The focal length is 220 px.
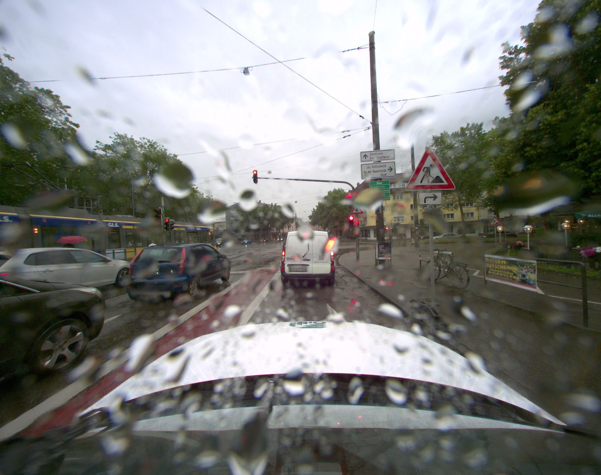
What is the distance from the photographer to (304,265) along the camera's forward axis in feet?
22.6

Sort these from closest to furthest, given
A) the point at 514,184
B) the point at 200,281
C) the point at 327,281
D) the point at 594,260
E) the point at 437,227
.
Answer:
the point at 200,281
the point at 327,281
the point at 594,260
the point at 514,184
the point at 437,227

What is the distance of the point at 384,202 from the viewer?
37.9ft

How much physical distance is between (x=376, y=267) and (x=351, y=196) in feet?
12.7

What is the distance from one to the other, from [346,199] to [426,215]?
49.4m

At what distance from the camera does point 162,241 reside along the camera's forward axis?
566 centimetres

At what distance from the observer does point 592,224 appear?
1976 centimetres

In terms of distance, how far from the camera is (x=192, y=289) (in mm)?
5851

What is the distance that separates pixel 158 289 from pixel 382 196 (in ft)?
33.1

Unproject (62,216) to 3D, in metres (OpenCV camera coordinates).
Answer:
(-12.28, -0.97, 11.38)

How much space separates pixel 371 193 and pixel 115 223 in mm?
15446

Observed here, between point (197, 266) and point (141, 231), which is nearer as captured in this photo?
point (197, 266)

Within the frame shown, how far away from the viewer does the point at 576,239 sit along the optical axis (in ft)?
51.0

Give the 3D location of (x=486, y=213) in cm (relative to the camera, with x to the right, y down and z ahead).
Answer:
(4068, -489, 5025)

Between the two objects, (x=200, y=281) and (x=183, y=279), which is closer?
(x=183, y=279)

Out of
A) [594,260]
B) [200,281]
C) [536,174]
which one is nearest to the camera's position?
[200,281]

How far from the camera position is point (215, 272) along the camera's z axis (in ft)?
23.8

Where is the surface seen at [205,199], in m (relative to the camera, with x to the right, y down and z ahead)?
(-32.10, -11.74, 72.99)

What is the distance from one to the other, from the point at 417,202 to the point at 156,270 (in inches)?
236

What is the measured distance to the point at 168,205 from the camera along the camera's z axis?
14.8 metres

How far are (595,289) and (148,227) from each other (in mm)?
22674

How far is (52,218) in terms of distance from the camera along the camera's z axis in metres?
10.8

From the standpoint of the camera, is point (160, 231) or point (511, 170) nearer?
point (160, 231)
